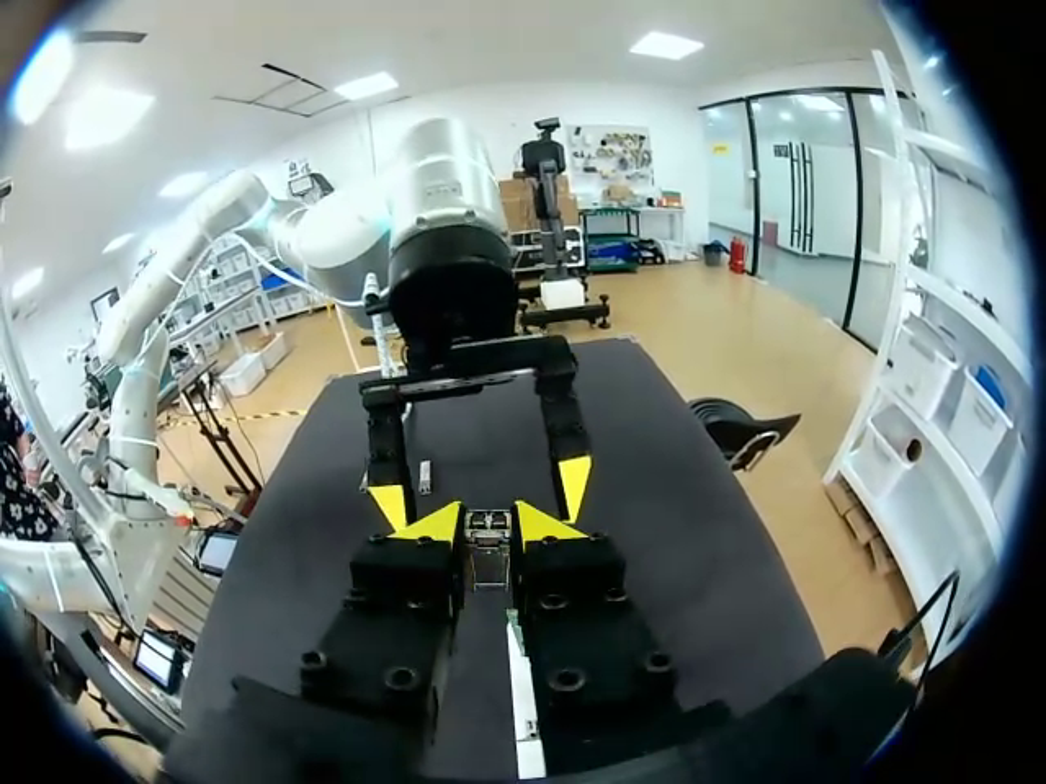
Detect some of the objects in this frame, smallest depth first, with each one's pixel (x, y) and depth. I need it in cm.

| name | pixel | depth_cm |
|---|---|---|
| black chair | [744, 440] | 69.3 |
| white storage bin | [247, 371] | 248.7 |
| white storage bin | [277, 348] | 289.0 |
| red fire extinguisher | [737, 247] | 308.5 |
| cardboard box | [615, 193] | 319.1 |

